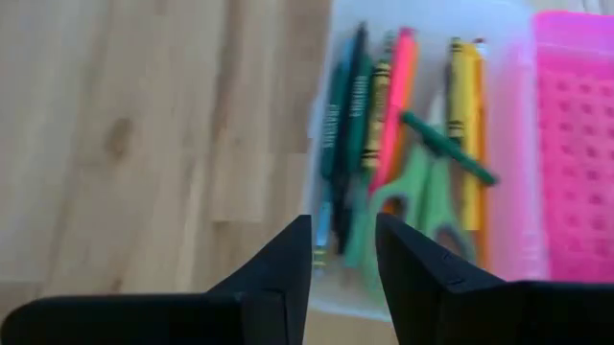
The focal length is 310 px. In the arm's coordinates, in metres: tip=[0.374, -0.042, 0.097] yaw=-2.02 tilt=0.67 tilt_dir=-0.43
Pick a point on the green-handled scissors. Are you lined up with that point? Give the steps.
Green-handled scissors: at (422, 192)
Going straight down, the gripper lands at: (330, 248)
Gap right in the picture ≈ 0.059 m
Gap up in the picture ≈ 0.034 m
Picture right, in the arm's axes = (cos(yaw), sin(yaw)) = (cos(-2.02), sin(-2.02)) = (-0.434, -0.901)
Picture up, in the arm's axes = (-sin(yaw), cos(yaw)) = (0.901, -0.434)
Move = gap right · picture right + gap up · picture up = 0.059 · (-0.434, -0.901) + 0.034 · (0.901, -0.434) = (0.005, -0.068) m
New position = tip + move = (0.374, -0.042) + (0.005, -0.068) = (0.379, -0.110) m
Distance to move = √(0.005² + (-0.068)²) = 0.068 m
Lined up (within 0.02 m)? 0.068 ≥ 0.02, so no
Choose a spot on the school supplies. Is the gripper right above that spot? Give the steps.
School supplies: at (403, 144)
Going straight down, the gripper lands at: (330, 248)
Gap right in the picture ≈ 0.051 m
Gap up in the picture ≈ 0.069 m
Picture right, in the arm's axes = (cos(yaw), sin(yaw)) = (cos(-2.02), sin(-2.02)) = (-0.434, -0.901)
Picture up, in the arm's axes = (-sin(yaw), cos(yaw)) = (0.901, -0.434)
Move = gap right · picture right + gap up · picture up = 0.051 · (-0.434, -0.901) + 0.069 · (0.901, -0.434) = (0.040, -0.076) m
New position = tip + move = (0.374, -0.042) + (0.040, -0.076) = (0.414, -0.118) m
Distance to move = √(0.040² + (-0.076)²) = 0.086 m
Lined up (within 0.02 m)? 0.086 ≥ 0.02, so no
